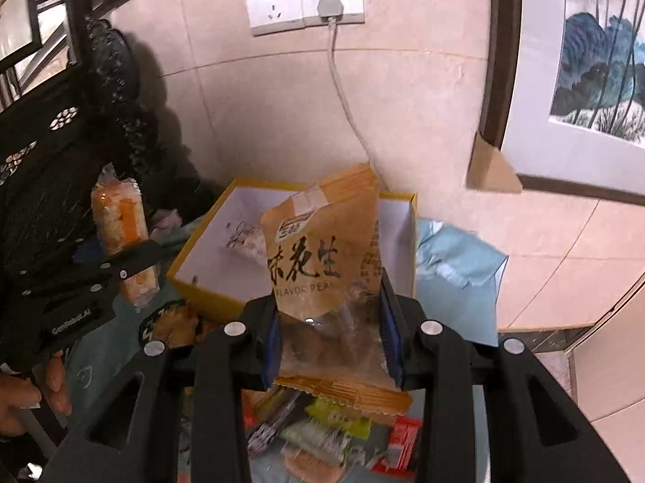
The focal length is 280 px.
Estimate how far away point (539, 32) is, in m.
0.231
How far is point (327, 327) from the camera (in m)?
0.095
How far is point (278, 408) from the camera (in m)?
0.266
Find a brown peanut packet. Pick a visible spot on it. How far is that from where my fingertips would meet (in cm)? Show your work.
Where the fingertips would meet: at (336, 282), depth ≈ 12.9 cm
Brown peanut packet: at (323, 253), depth ≈ 9.7 cm
Ahead = object depth − fingertip depth = 9.7 − 12.9 = -3.2 cm
Right of the fingertips ≈ -0.5 cm
Down from the fingertips ≈ -1.9 cm
Total distance = √(ahead² + right² + down²) = √((-3.2)² + (-0.5)² + (-1.9)²) = 3.8 cm
